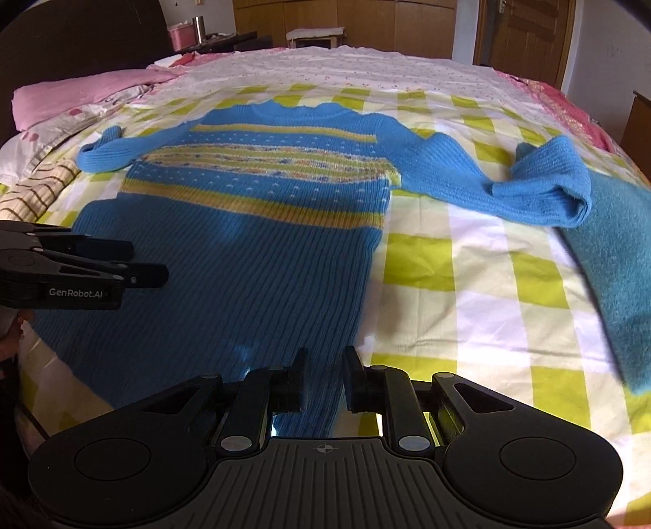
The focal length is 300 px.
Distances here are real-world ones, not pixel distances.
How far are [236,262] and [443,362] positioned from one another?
0.169 meters

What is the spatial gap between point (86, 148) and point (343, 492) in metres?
0.608

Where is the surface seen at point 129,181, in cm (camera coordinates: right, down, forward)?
(-25.8, -13.2, 32.3)

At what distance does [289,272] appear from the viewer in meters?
0.228

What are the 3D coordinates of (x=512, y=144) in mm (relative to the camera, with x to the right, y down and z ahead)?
(291, -215, 376)

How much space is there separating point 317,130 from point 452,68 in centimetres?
70.8

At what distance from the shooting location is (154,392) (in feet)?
0.555

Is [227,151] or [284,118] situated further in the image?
[284,118]

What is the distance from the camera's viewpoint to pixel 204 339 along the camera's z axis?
193 mm

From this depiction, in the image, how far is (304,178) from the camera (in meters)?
0.301

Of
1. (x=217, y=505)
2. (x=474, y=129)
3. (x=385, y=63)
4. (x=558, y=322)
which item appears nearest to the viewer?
(x=217, y=505)

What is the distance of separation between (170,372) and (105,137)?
51.9 centimetres

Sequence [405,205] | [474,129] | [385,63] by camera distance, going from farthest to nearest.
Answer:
[385,63] → [474,129] → [405,205]

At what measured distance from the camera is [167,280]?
0.211 m

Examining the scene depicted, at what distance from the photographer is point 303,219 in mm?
267

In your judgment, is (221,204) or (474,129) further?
(474,129)

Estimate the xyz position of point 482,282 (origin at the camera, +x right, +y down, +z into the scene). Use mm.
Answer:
(123, 1, 217)

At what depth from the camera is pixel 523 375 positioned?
16.5cm

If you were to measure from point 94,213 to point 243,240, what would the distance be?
21.4 cm

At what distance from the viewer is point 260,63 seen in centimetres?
82.5

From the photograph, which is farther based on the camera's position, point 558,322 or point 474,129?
point 474,129

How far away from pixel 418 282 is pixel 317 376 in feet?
0.342

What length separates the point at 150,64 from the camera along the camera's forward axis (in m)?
1.055
